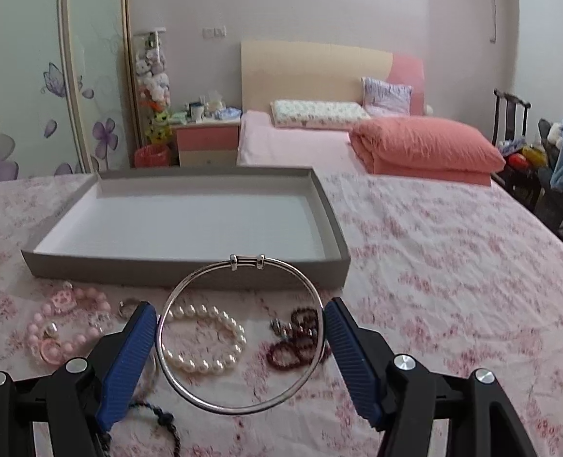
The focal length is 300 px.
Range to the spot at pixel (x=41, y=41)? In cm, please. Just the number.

85.9

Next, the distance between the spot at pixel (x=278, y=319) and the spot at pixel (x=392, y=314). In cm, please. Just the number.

9.9

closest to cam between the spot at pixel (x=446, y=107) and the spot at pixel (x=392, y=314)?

spot at pixel (x=392, y=314)

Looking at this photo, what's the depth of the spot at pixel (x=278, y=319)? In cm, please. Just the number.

23.1

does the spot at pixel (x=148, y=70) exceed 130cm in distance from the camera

Yes.

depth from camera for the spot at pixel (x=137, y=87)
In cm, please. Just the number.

195.5

